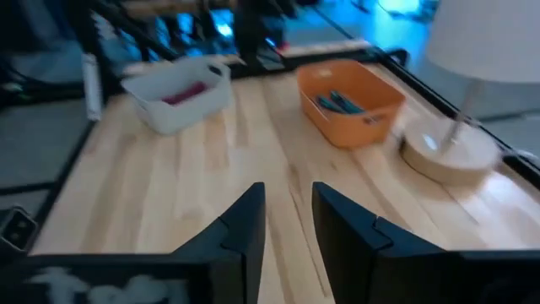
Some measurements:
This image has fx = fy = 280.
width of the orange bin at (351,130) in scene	21.3 cm
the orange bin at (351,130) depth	45.5 cm
